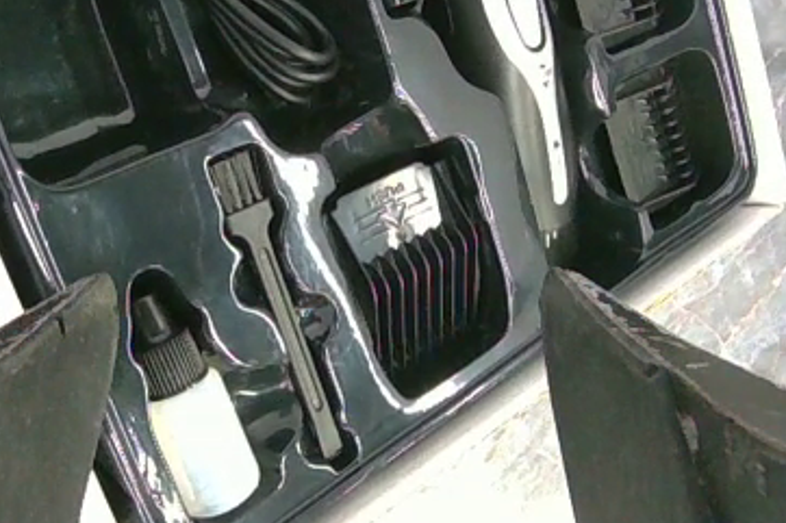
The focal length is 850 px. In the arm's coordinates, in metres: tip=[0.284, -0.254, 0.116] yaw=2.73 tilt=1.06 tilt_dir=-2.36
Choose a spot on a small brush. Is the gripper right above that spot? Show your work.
Small brush: pixel (235, 176)
Spot straight below the gripper: (203, 286)
Error right in the picture ≈ 0.008 m
Error up in the picture ≈ 0.026 m
Picture right, in the arm's axes = (cos(yaw), sin(yaw)) = (cos(2.73), sin(2.73)) = (-0.916, 0.400)
Picture up, in the arm's axes = (-sin(yaw), cos(yaw)) = (-0.400, -0.916)
Move = error right × picture right + error up × picture up = 0.008 × (-0.916, 0.400) + 0.026 × (-0.400, -0.916) = (-0.018, -0.021) m
New position = tip + move = (0.284, -0.254) + (-0.018, -0.021) = (0.266, -0.275) m
Length of the move = √((-0.018)² + (-0.021)²) = 0.028 m
Lined up (within 0.02 m)? 0.028 ≥ 0.02, so no
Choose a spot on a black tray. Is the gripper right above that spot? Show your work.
Black tray: pixel (92, 100)
Spot straight below the gripper: (203, 286)
Error right in the picture ≈ -0.015 m
Error up in the picture ≈ 0.048 m
Picture right, in the arm's axes = (cos(yaw), sin(yaw)) = (cos(2.73), sin(2.73)) = (-0.916, 0.400)
Picture up, in the arm's axes = (-sin(yaw), cos(yaw)) = (-0.400, -0.916)
Move = error right × picture right + error up × picture up = -0.015 × (-0.916, 0.400) + 0.048 × (-0.400, -0.916) = (-0.005, -0.050) m
New position = tip + move = (0.284, -0.254) + (-0.005, -0.050) = (0.279, -0.304) m
Length of the move = √((-0.005)² + (-0.050)²) = 0.050 m
Lined up (within 0.02 m)? 0.050 ≥ 0.02, so no
